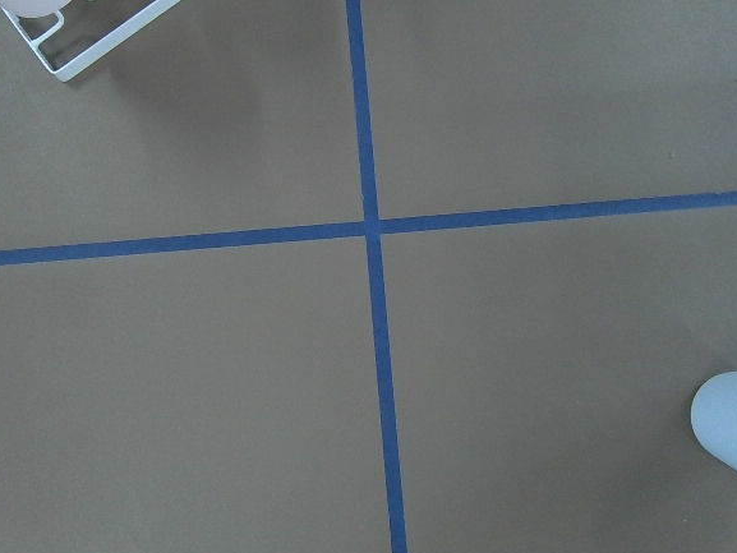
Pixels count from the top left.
Depth reading at the tape cross near 371,229? Answer in m. -> 0.401 m
what is distance of the surface at 695,42 to the camera
Answer in m. -> 0.414 m
camera to the surface at 475,130 distance pls
Answer in m. -> 0.407 m
Give an estimate of the distance between the surface at 695,42 and the tape cross near 371,229. Answer in m. -> 0.258 m
How far into the scene is the surface at 348,401, counting from the camera? Answer in m. -> 0.393 m
Say the depth of the surface at 373,464. Answer in m. -> 0.390 m
